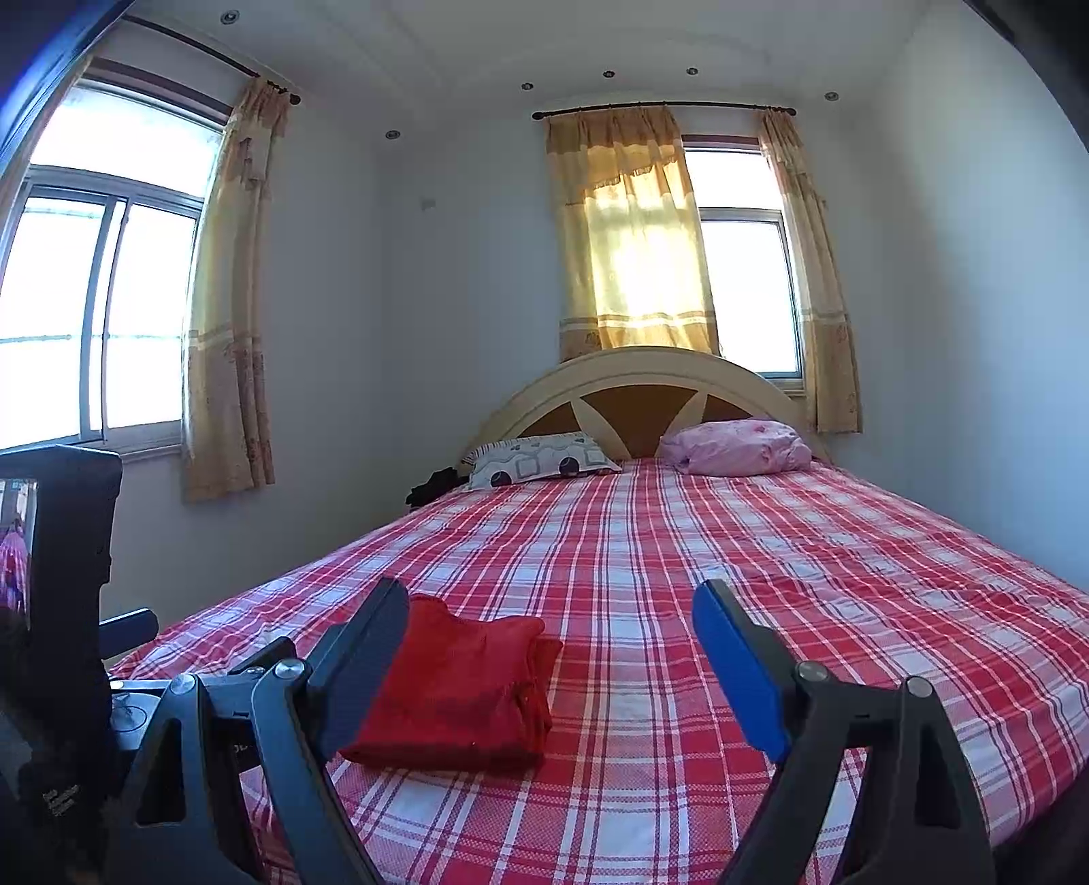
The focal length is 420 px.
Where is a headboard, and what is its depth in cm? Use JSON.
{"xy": [625, 397], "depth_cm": 197.0}
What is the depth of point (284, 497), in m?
1.53
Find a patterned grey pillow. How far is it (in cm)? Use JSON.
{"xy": [508, 462], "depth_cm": 163.1}
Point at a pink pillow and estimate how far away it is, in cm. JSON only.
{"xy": [750, 446], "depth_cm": 146.4}
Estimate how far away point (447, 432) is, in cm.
223.8
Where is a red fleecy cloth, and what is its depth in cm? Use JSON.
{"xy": [463, 696], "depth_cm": 33.1}
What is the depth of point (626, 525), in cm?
98.2
